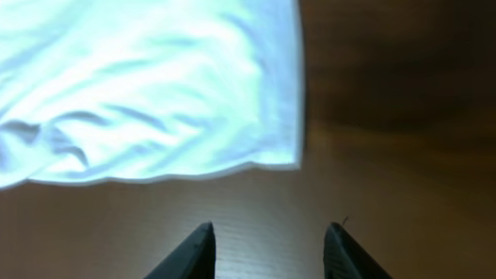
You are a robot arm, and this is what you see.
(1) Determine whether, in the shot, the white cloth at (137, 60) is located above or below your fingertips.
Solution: above
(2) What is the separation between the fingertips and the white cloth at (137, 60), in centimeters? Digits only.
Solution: 16.4
